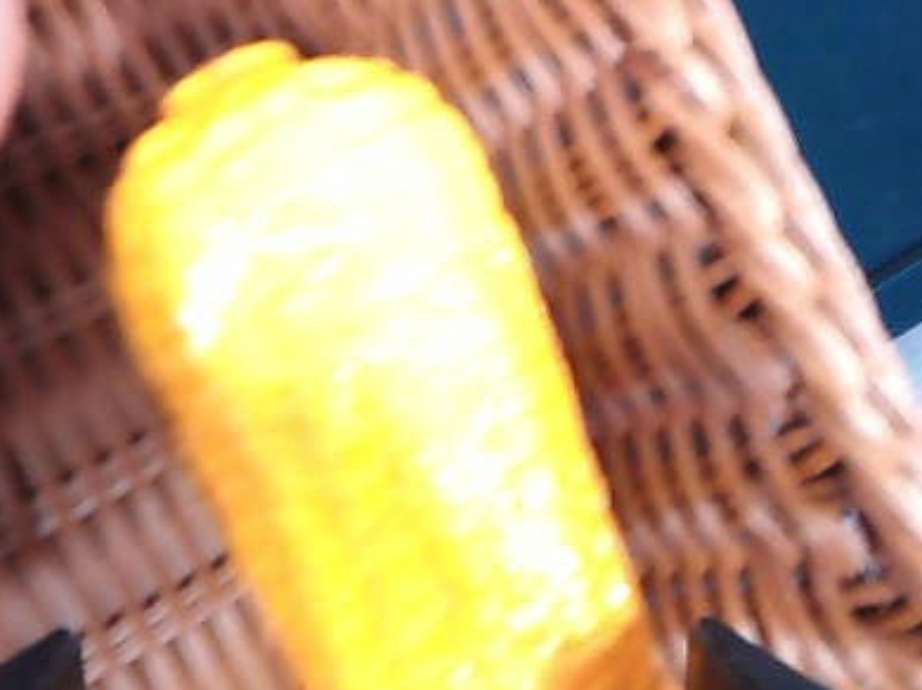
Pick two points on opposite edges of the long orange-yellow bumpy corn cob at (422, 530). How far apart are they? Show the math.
True span ≈ 4.3 cm
Opposite edges: (260, 602), (593, 455)
Span in the image = √((593 - 260)² + (602 - 455)²) = 364 px
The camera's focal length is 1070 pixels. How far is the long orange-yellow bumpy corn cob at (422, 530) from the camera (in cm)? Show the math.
Distance from the camera = focal length · true span / span in the image = 1070 · 4.3 / 364 = 12.6 cm
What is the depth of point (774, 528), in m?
0.135
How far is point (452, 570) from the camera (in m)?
0.117
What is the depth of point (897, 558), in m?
0.127
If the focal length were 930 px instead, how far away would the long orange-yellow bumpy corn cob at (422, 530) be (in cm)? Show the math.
Distance from the camera = focal length · true span / span in the image = 930 · 4.3 / 364 = 11.0 cm
